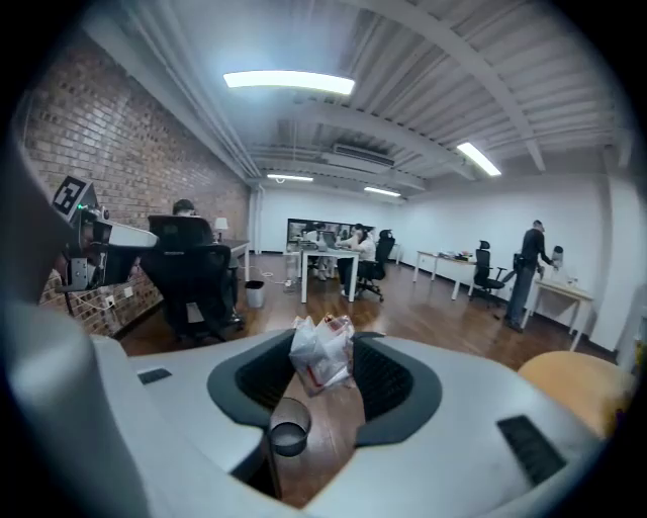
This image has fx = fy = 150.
point (424,292) observed depth: 8 feet
depth reading for point (297,190): 16 feet
point (274,160) depth: 10 feet
farther from lens, point (253,312) or point (400,152): point (400,152)
3D dist point (253,312) to point (274,160): 11 feet
line length point (424,292) to point (369,223): 12 feet
